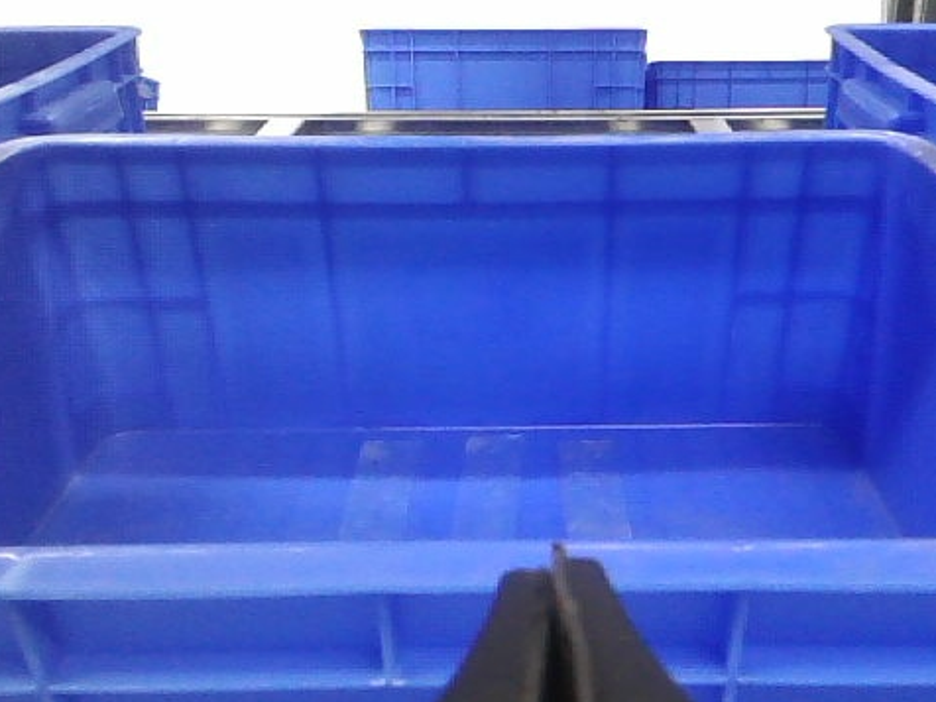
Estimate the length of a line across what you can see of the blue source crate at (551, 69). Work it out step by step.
True size ≈ 42.3 cm
Edge pixels: (366, 69), (643, 69)
Size in the image = 643 − 366 = 277 px
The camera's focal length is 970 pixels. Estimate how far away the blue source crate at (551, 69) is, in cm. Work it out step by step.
Distance = focal length × true size / size in the image = 970 × 42.3 / 277 = 148.1 cm
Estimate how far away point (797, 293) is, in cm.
49.4
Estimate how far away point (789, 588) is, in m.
0.181
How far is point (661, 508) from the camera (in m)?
0.474
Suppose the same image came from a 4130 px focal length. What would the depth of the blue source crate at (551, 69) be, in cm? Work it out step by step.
Distance = focal length × true size / size in the image = 4130 × 42.3 / 277 = 630.7 cm
